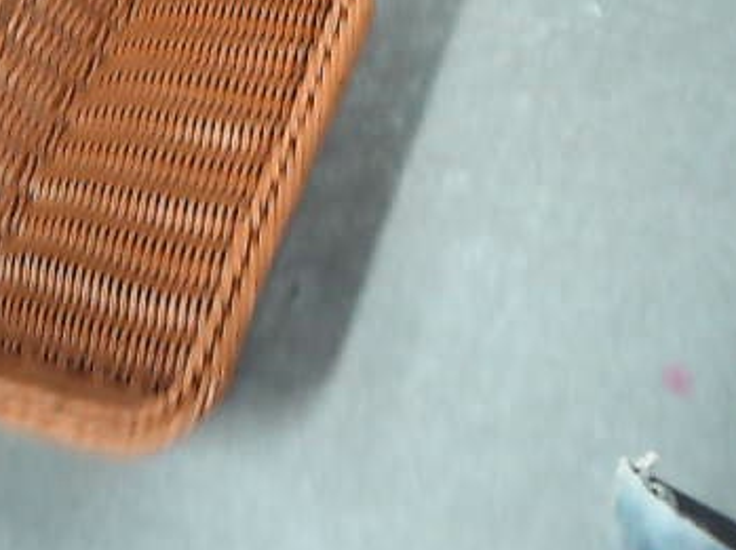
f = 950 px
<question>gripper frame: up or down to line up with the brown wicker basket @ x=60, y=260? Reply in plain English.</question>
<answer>To aim directly at the brown wicker basket @ x=60, y=260, the end effector must shift, in its own frame, down.</answer>
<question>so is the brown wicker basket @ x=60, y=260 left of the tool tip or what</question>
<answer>Yes.</answer>
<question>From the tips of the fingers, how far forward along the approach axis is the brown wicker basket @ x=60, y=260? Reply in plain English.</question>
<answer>Only counting the approach direction, the brown wicker basket @ x=60, y=260 is forward of the fingertip plane by 31.2 cm.</answer>
